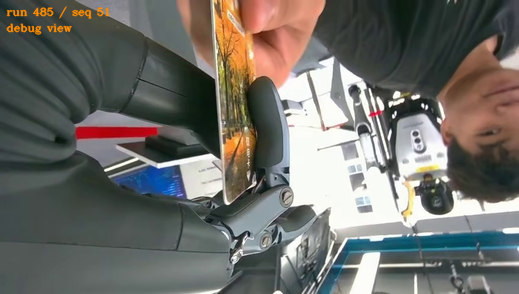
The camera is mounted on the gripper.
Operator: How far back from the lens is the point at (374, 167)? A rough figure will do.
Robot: 6 feet.
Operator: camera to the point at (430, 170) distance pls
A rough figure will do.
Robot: 5 feet.
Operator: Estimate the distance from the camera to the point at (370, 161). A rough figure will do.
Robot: 6 feet.
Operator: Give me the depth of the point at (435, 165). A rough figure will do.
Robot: 5 feet.
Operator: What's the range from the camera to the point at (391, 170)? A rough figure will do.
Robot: 5 feet.
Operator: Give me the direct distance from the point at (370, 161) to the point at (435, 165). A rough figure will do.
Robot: 1 foot.
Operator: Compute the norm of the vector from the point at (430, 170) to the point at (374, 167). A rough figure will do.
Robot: 1 foot.
